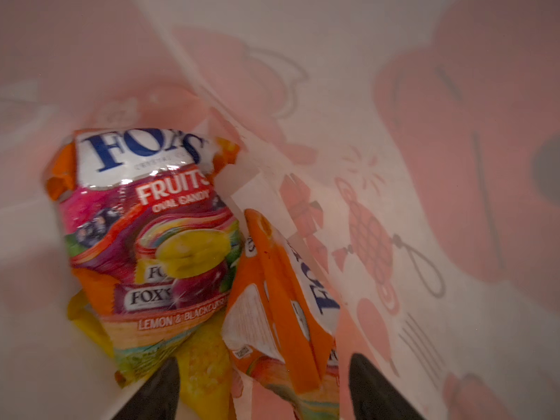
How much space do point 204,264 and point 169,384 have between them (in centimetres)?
7.2

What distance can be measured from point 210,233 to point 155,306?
0.052 m

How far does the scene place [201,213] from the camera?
144 mm

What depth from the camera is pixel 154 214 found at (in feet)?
0.432

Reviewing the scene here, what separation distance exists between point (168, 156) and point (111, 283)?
0.077 metres

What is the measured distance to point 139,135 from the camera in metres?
0.132

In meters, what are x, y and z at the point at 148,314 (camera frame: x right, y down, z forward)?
(-0.080, 0.059, 0.132)

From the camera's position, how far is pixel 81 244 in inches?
4.80

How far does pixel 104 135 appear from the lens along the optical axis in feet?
0.409

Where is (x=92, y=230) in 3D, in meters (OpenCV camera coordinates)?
(-0.105, 0.011, 0.123)

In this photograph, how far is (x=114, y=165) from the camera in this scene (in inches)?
4.99

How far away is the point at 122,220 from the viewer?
12.6cm

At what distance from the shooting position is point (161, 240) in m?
0.133
